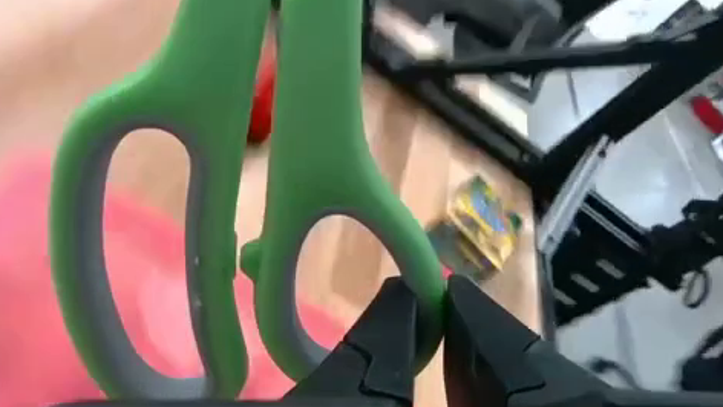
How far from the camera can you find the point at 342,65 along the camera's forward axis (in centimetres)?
9.1

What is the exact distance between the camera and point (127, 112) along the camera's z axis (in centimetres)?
9.4

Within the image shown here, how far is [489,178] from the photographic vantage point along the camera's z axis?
23.21 inches

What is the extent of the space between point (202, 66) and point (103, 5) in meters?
0.385

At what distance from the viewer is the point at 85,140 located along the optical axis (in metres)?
0.095

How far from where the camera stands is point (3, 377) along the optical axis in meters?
0.234

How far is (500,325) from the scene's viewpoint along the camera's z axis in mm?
78

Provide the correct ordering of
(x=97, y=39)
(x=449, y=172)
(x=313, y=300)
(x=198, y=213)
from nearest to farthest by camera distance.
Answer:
(x=198, y=213)
(x=313, y=300)
(x=97, y=39)
(x=449, y=172)

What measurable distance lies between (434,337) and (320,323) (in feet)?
0.854

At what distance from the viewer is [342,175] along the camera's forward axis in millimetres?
94

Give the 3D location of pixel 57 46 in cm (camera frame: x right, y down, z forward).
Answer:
(-21.4, -11.0, 35.9)

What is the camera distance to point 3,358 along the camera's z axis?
0.238 m

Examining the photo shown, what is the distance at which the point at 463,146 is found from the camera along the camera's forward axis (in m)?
0.602

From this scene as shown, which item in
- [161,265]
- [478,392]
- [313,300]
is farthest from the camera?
[313,300]

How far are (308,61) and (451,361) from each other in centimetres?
5.8

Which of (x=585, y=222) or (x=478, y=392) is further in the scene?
(x=585, y=222)

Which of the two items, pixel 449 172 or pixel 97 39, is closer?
pixel 97 39

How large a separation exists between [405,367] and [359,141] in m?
0.044

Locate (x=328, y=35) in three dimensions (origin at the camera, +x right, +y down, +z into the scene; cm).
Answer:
(-0.6, -3.0, 9.0)

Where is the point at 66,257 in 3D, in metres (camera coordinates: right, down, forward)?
(-0.058, 0.011, 0.099)

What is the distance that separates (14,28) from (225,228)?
34.8cm

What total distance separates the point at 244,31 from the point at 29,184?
264 millimetres

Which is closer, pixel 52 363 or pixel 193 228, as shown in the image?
pixel 193 228
